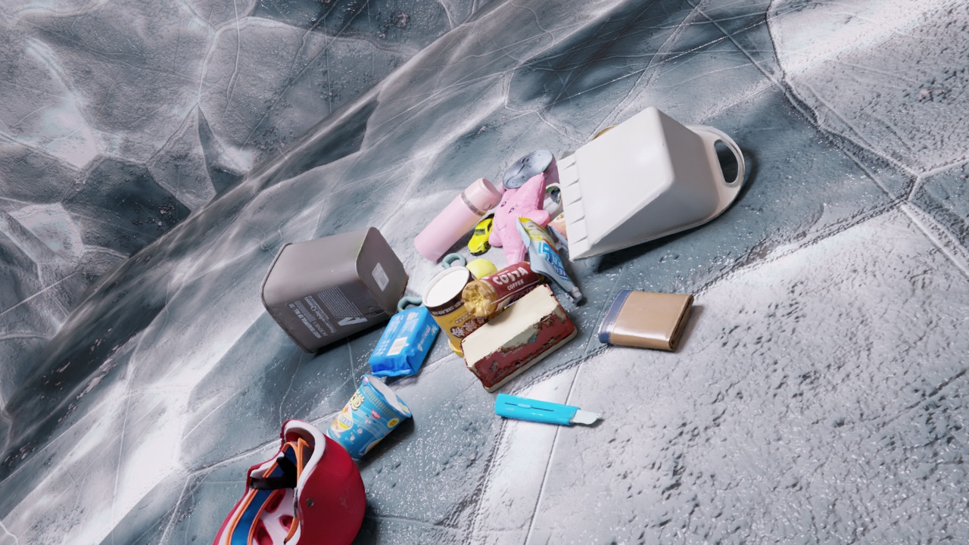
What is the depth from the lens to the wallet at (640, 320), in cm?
94.9
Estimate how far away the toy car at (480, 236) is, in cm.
139.3
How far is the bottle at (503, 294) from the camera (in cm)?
111.4
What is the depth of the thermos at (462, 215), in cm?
142.2
